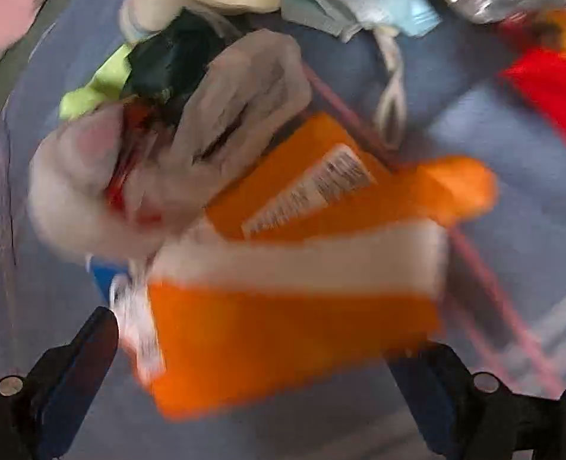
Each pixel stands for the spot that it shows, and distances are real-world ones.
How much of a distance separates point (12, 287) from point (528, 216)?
16.28 inches

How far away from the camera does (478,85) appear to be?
122 millimetres

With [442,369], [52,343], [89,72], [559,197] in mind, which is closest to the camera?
[442,369]

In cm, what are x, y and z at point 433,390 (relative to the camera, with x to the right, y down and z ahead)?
(3.7, 3.9, 7.7)

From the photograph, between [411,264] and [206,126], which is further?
[206,126]

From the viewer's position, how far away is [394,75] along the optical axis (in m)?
0.132

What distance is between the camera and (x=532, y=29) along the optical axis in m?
0.104

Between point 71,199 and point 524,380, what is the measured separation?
0.565 feet

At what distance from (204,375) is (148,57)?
0.129 meters

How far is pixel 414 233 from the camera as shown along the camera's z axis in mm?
94

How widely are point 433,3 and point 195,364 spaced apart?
0.184 m

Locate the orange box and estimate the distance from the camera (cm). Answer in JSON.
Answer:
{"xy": [291, 336], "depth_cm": 10.9}

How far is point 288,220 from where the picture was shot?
11.8cm

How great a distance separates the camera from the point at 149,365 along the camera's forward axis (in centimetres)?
14.4

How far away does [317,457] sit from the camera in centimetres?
13.1

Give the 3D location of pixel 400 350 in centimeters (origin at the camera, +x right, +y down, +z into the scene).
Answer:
(3.2, 3.2, 9.2)

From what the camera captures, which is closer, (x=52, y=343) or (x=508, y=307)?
(x=508, y=307)

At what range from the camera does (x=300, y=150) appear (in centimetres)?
12.2
